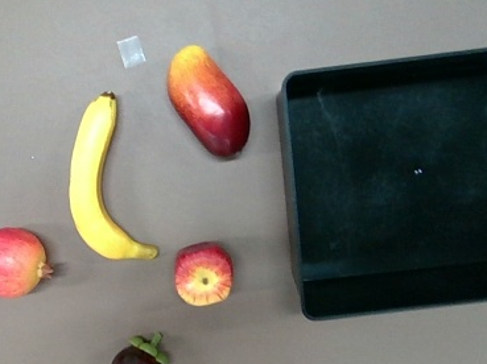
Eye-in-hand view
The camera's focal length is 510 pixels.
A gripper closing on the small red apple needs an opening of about 6 cm.
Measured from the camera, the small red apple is 54 cm away.
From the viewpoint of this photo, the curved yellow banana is 56 cm away.
